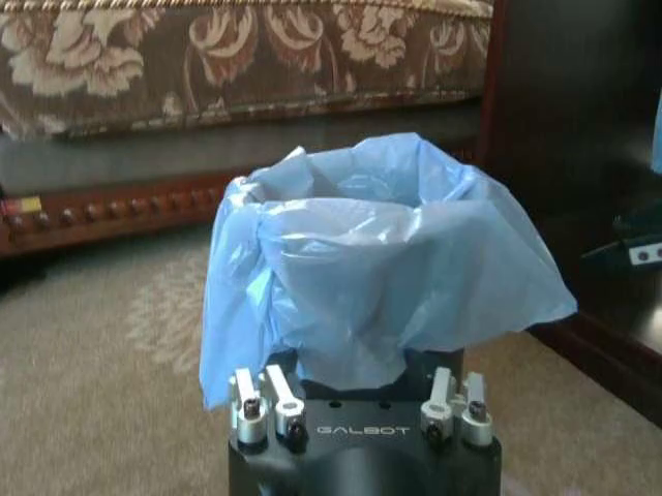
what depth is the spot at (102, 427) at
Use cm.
approx. 45.7 cm
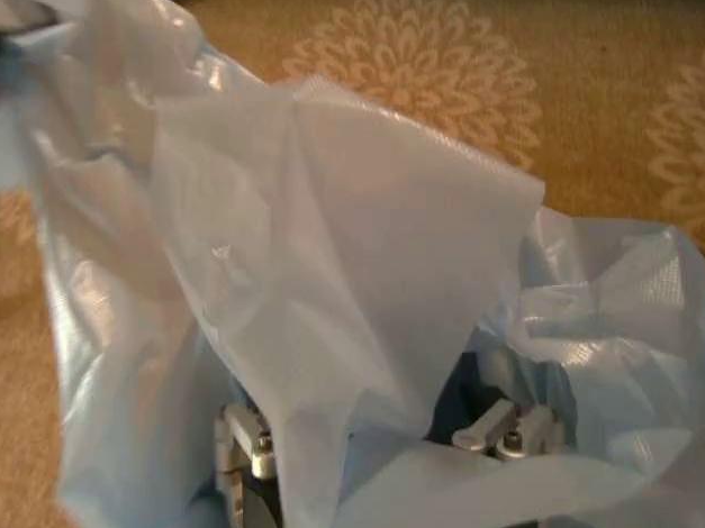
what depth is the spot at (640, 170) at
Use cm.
approx. 52.7 cm
